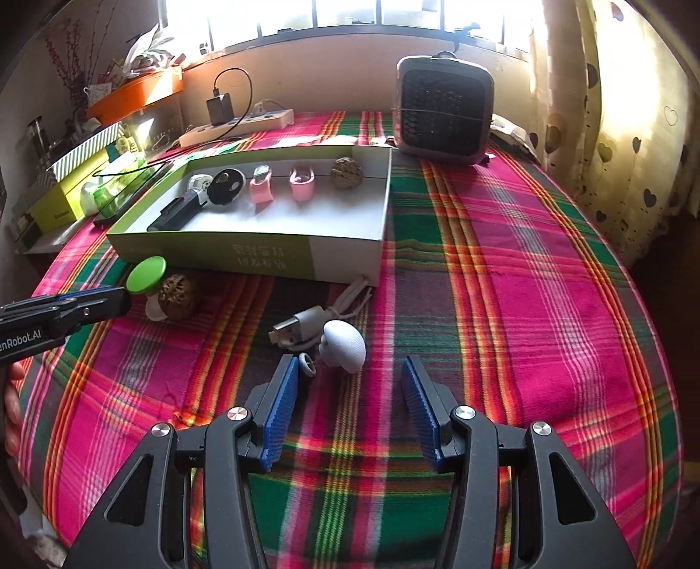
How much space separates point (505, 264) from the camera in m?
0.173

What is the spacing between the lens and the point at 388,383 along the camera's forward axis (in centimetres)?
12.4

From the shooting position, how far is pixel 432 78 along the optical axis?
213mm

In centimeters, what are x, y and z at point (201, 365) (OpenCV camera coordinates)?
(-8.2, 4.0, 13.1)

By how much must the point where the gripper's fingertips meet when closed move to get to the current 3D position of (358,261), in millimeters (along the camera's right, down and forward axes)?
(5, -54, 18)

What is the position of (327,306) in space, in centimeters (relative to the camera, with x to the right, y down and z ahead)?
(-1.2, 0.7, 15.5)

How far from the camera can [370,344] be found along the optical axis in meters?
0.139

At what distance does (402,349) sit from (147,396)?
14.9 cm

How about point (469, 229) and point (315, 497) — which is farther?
point (469, 229)

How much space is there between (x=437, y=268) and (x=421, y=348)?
0.202 feet

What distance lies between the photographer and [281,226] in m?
0.207

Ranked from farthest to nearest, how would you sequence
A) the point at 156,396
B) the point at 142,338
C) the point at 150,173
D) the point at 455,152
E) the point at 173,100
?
the point at 173,100 > the point at 150,173 > the point at 455,152 > the point at 142,338 > the point at 156,396

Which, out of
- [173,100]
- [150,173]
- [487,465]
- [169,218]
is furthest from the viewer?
[173,100]

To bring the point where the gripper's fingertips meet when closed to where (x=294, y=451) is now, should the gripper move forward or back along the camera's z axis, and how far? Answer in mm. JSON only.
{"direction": "back", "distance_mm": 28}

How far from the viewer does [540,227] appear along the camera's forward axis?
205 millimetres

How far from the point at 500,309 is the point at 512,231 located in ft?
0.315

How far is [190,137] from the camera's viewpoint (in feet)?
1.434

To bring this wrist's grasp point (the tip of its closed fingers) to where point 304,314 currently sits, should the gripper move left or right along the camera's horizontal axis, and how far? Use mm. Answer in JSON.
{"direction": "left", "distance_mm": 22}

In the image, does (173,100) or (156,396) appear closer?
(156,396)

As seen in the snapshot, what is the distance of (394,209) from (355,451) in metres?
0.184

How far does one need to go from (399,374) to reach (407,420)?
0.024 m

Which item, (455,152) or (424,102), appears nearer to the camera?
(424,102)

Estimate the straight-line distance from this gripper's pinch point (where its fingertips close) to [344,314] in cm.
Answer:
3.4

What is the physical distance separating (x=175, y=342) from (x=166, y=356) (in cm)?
1.1

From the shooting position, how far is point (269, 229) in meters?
0.206

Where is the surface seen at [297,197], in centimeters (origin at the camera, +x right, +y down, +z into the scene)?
(-4.5, -8.6, 22.8)

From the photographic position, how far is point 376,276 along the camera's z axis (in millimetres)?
154
